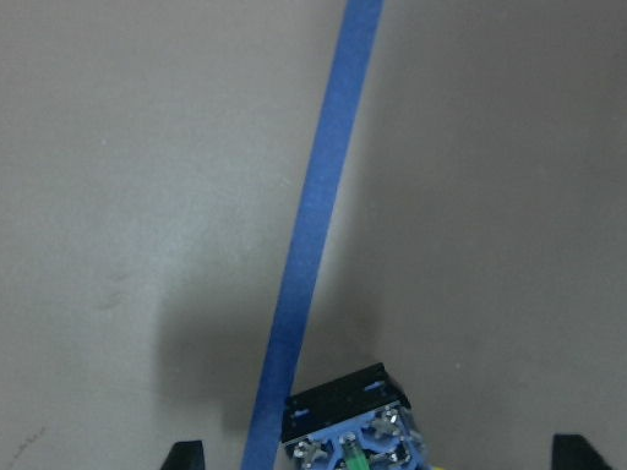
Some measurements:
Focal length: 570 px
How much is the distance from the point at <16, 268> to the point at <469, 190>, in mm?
134 millimetres.

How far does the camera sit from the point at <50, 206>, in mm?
164 millimetres.

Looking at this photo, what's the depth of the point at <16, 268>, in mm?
166 millimetres.

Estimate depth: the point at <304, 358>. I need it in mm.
172 millimetres.

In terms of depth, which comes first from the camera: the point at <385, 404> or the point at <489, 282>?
The point at <385, 404>.

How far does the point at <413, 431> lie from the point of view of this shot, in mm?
148 millimetres.

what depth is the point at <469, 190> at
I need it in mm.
167 millimetres.

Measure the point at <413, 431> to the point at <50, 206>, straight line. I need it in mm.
119 millimetres.

